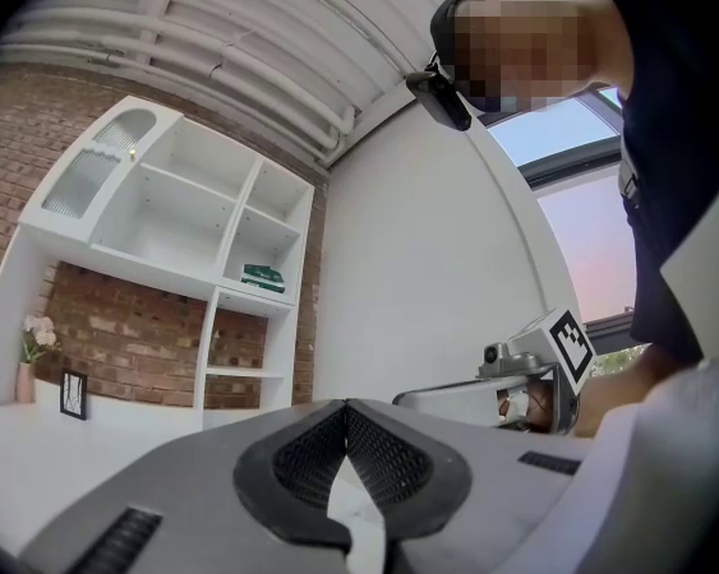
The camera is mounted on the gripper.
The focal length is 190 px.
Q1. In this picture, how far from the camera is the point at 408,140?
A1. Approx. 111.5 centimetres.

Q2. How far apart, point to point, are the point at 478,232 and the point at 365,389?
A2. Approx. 80.1 centimetres.

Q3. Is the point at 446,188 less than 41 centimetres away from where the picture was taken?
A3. No.

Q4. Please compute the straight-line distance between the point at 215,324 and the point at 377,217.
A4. Approx. 100.0 centimetres.

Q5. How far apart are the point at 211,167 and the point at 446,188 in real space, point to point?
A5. Approx. 115.8 centimetres.

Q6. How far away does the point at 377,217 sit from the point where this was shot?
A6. Approx. 107.7 centimetres.

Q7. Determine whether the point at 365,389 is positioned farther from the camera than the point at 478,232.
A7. Yes.

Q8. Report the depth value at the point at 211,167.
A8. Approx. 74.6 centimetres.

